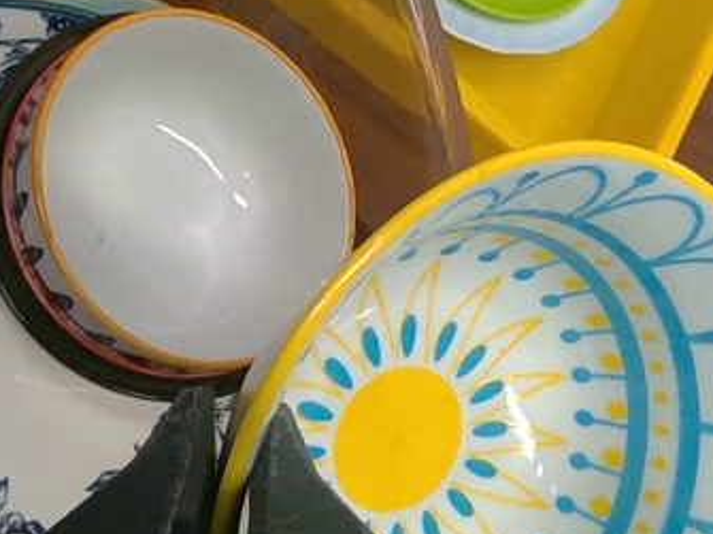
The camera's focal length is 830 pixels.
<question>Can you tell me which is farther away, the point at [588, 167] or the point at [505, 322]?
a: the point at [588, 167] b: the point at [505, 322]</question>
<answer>b</answer>
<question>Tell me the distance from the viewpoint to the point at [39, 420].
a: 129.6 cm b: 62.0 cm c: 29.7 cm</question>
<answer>c</answer>
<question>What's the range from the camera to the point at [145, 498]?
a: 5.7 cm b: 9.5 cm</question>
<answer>b</answer>
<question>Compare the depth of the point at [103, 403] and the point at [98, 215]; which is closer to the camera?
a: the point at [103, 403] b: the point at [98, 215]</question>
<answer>b</answer>
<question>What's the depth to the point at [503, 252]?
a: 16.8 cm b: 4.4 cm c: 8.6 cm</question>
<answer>a</answer>
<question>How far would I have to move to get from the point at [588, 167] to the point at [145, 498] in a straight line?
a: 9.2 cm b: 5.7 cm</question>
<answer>a</answer>
